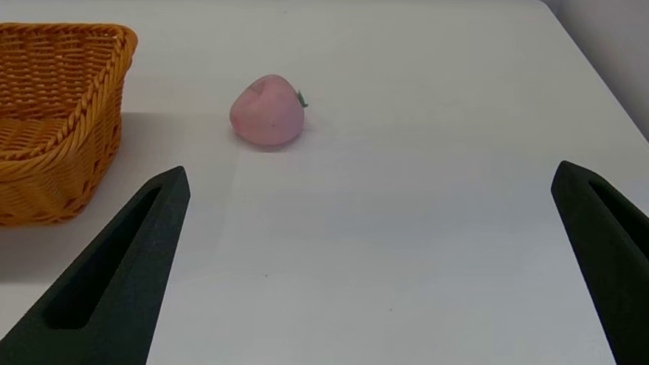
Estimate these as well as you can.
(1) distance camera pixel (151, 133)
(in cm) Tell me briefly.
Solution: Around 43.6cm.
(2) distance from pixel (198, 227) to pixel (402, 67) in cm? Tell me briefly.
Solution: It comes to 29.8cm.
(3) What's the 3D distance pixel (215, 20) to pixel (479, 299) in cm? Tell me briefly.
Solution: roughly 49.8cm
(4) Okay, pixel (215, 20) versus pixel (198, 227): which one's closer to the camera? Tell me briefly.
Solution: Pixel (198, 227), I think.
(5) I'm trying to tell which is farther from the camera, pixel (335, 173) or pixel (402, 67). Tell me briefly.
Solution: Pixel (402, 67), I'd say.
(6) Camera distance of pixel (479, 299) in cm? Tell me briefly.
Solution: Roughly 29.6cm from the viewpoint.
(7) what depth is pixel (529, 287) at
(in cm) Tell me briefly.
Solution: It's roughly 30.3cm from the lens.
